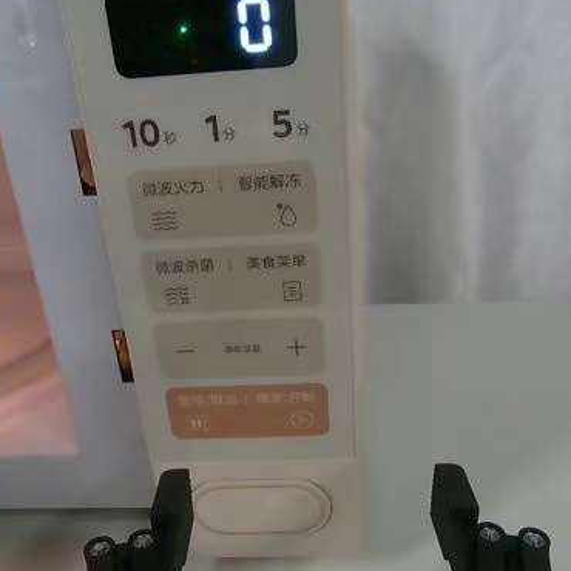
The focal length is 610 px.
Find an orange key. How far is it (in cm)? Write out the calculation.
Position in the image: (249, 408)
Edges: (169, 413), (328, 408)
Apparent span = √((328 − 169)² + (413 − 408)²) = 159 px
Real span ≈ 5.8 cm
Distance from the camera = focal length × real span / apparent span = 610 × 5.8 / 159 = 22.3 cm
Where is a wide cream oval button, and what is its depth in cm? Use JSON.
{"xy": [261, 506], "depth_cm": 24.0}
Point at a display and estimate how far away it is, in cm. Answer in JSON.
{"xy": [201, 27], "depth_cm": 16.9}
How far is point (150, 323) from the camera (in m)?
0.21
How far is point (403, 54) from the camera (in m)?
0.49
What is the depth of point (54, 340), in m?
0.21
